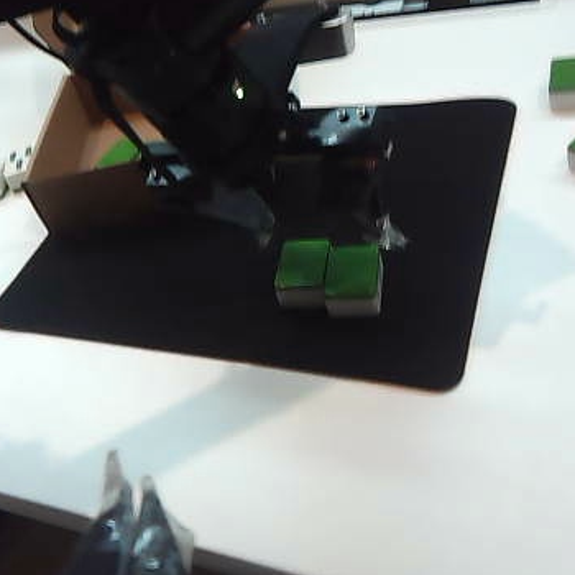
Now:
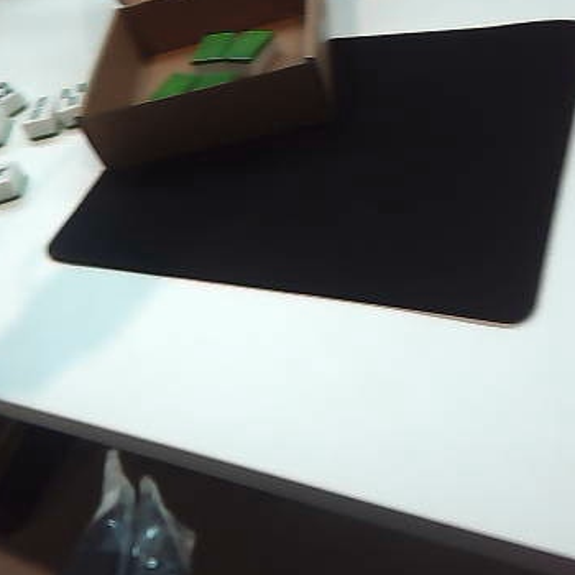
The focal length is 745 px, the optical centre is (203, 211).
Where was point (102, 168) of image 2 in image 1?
[47, 233]
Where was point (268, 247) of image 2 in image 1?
[210, 314]
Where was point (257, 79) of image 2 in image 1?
hidden
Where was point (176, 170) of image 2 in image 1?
[121, 235]
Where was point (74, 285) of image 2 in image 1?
[15, 351]
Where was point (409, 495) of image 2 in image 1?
[346, 569]
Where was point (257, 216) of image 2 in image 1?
[200, 282]
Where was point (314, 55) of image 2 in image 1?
hidden
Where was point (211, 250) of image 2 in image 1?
[153, 317]
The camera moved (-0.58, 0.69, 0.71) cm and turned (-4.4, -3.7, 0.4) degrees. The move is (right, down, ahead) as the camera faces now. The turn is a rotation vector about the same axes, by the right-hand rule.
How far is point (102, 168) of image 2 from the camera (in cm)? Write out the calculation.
Match in image 1: (47, 233)
Lens distortion: small
Corrected for the turn = (47, 233) rotated by (4.4, 3.7, -0.4) degrees = (97, 177)
Parallax in y = 177 - 168 = 9 px, too small to triangulate
Estimated depth: about 65.7 cm
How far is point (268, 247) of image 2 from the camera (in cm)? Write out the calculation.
Match in image 1: (210, 314)
Lens distortion: small
Corrected for the turn = (210, 314) rotated by (4.4, 3.7, -0.4) degrees = (259, 256)
Parallax in x = 259 - 268 = -9 px, too small to triangulate
Estimated depth: about 51.0 cm
